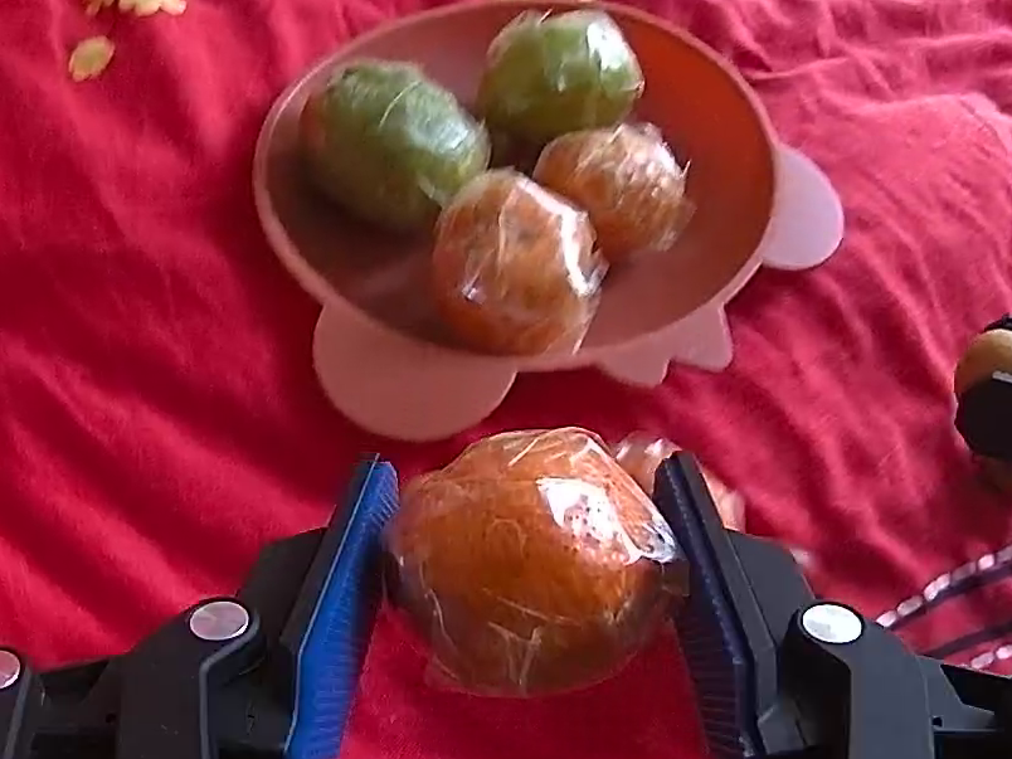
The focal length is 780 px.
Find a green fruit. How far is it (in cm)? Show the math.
Pixel: (392, 142)
Edges: (334, 201), (441, 86)
Size in pixels = √((441 − 334)² + (201 − 86)²) = 157 px
Actual size ≈ 4.1 cm
Depth = focal length × actual size ÷ size in pixels = 780 × 4.1 ÷ 157 = 20.4 cm
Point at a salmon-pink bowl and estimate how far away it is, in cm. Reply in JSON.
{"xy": [392, 369], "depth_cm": 17.6}
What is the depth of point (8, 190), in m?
0.19
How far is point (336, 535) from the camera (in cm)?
9.5
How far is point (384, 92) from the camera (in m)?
0.20
